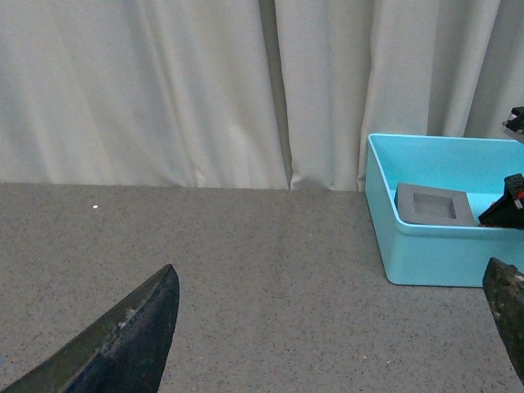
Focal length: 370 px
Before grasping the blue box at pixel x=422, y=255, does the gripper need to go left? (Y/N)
N
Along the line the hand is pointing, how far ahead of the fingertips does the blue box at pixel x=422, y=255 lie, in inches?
Ignoring sideways offset, the blue box at pixel x=422, y=255 is ahead of the fingertips along the gripper's pointing direction by 10.1 in.
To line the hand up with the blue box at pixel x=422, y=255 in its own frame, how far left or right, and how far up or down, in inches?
In gripper coordinates, pointing the fingers straight at the blue box at pixel x=422, y=255 calls for a shift of 5.5 in to the right and 7.6 in down.
